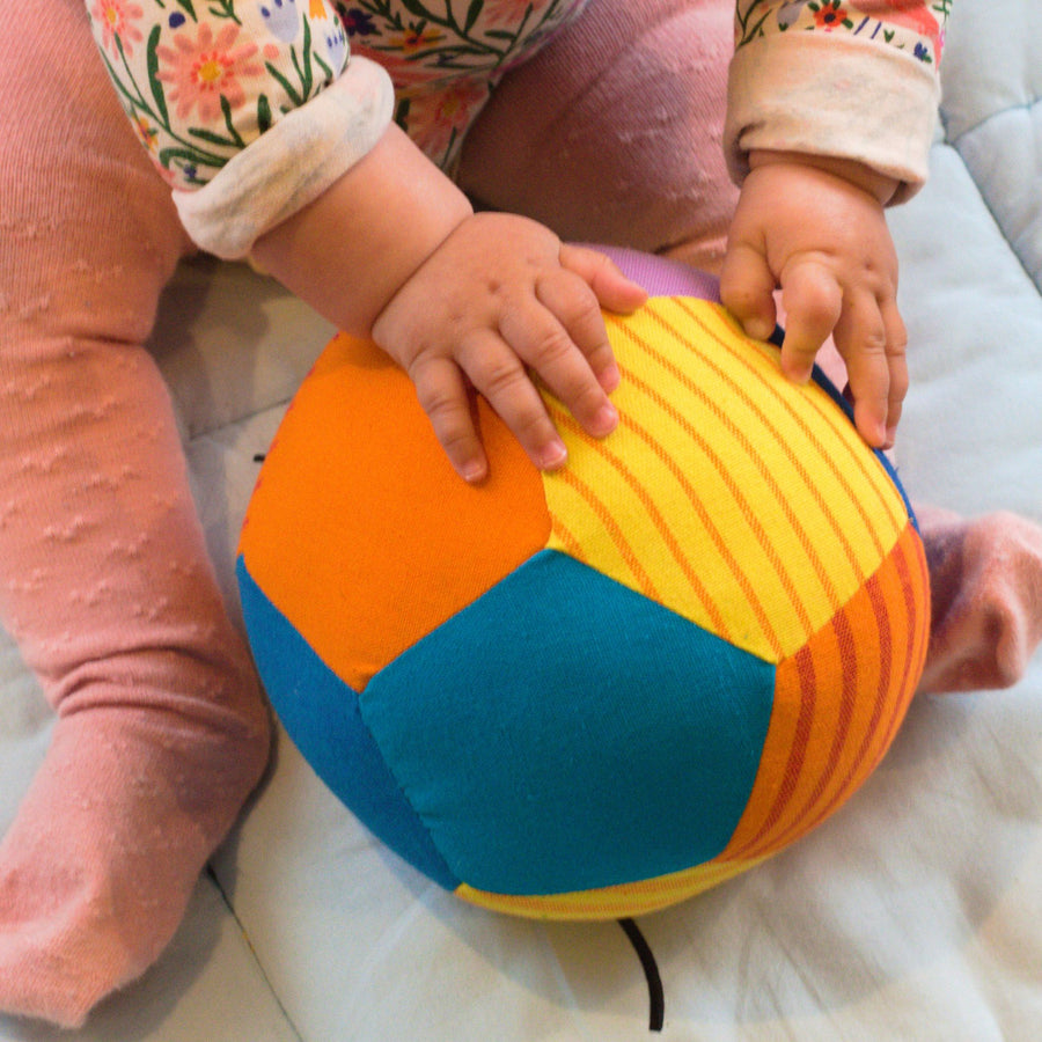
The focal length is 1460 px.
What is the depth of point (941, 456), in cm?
54.6
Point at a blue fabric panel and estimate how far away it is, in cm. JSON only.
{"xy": [572, 732], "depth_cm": 37.4}
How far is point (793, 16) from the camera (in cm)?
46.6
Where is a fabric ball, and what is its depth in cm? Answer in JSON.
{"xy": [589, 616], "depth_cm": 37.4}
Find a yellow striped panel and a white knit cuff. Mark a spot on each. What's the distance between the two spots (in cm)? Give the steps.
Yellow striped panel: at (724, 485), depth ≈ 38.2 cm
White knit cuff: at (290, 162), depth ≈ 41.2 cm
Difference across the image ≈ 14.9 cm
Depth difference = 41.2 - 38.2 = 3.0 cm
Distance = √(difference across the image² + depth difference²) = √(14.9² + 3.0²) = 15.2 cm
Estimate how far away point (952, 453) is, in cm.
54.6
